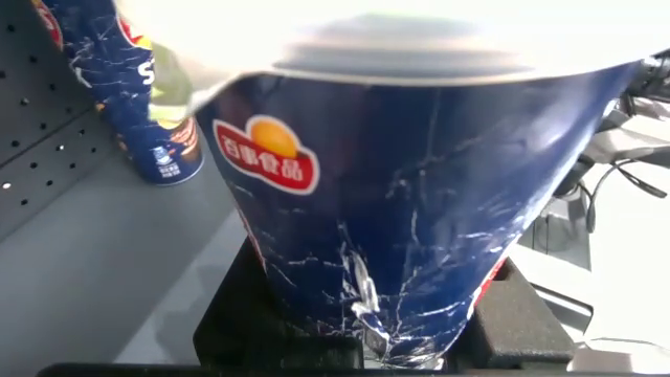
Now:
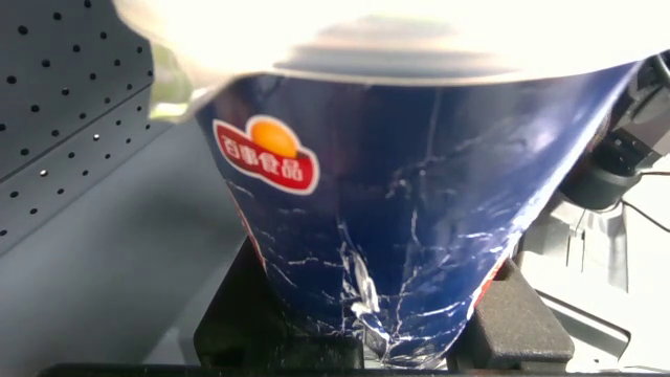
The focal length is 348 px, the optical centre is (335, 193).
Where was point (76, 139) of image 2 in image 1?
[38, 149]
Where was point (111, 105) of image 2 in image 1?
[73, 115]
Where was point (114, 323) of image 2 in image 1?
[83, 326]
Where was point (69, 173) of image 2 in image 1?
[32, 183]
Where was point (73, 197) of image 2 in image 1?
[38, 208]
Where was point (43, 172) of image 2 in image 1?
[6, 185]
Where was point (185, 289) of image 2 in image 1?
[155, 289]
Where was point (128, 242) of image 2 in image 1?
[95, 248]
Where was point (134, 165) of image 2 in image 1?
[101, 174]
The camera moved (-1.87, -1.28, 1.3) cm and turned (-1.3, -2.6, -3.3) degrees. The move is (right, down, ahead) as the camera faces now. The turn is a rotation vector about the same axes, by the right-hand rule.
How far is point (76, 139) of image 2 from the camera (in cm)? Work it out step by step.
In image 1: (38, 149)
Lens distortion: small
Without the rotation = (38, 149) rotated by (1.3, 2.6, 3.3) degrees = (66, 127)
Parallax in y = 127 − 139 = -12 px
Pixels from centre = 127 − 193 = -66 px
Depth = (focal length × move down − pixels from centre × move ahead) ÷ parallax = (348 × (-1.28) − (-66) × 1.3) ÷ (-12) = (-445.44 − (-85.8)) ÷ (-12) = -359.64 ÷ (-12) = 30.0 cm
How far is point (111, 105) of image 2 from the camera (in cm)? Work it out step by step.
In image 1: (73, 115)
Lens distortion: small
Without the rotation = (73, 115) rotated by (1.3, 2.6, 3.3) degrees = (100, 95)
Parallax in x = 100 − 111 = -11 px
Pixels from centre = 100 − 335 = -235 px
Depth = (focal length × move right − pixels from centre × move ahead) ÷ parallax = (348 × (-1.87) − (-235) × 1.3) ÷ (-11) = (-650.76 − (-305.5)) ÷ (-11) = -345.26 ÷ (-11) = 31.4 cm
